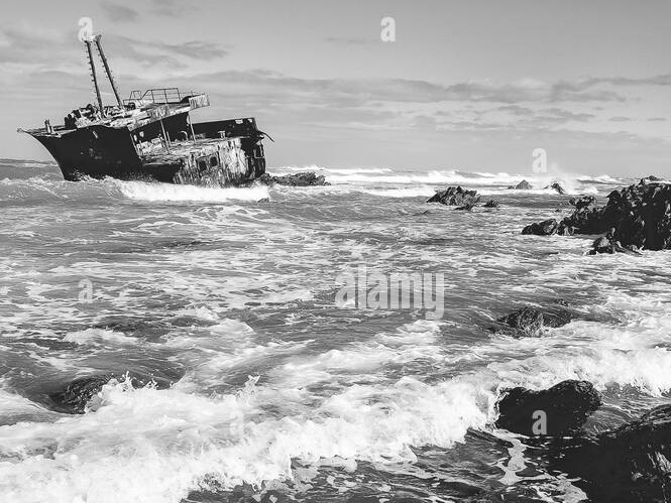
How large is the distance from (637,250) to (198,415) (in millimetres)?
26081

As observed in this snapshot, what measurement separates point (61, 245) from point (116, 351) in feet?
52.5

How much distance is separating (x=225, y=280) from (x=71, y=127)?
39930 mm

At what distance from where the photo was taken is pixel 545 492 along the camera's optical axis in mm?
8381

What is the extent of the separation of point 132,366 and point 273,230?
76.3ft

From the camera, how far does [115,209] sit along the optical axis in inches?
1705

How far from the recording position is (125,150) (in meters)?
54.6

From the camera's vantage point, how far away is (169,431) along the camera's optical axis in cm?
990

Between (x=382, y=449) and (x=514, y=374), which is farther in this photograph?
(x=514, y=374)

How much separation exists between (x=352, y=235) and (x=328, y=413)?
26.0 m

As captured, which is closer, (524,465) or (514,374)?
(524,465)

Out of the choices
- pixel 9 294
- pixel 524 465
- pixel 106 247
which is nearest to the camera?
pixel 524 465

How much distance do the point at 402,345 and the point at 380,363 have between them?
1.41 meters

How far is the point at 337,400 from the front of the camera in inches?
436

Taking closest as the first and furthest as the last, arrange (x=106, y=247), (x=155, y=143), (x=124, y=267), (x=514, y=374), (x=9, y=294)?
(x=514, y=374), (x=9, y=294), (x=124, y=267), (x=106, y=247), (x=155, y=143)

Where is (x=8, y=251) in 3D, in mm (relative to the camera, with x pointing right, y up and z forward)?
(-11515, -98, 26996)

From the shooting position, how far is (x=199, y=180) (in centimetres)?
5774

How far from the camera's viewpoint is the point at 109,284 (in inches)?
839

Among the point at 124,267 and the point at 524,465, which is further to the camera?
the point at 124,267

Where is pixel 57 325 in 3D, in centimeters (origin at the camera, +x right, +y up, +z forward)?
(-603, -165, 1632)

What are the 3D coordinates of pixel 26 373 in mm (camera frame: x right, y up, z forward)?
(-5289, -2131, 12828)

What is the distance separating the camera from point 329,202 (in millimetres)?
56481

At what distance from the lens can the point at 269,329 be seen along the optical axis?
1623 cm
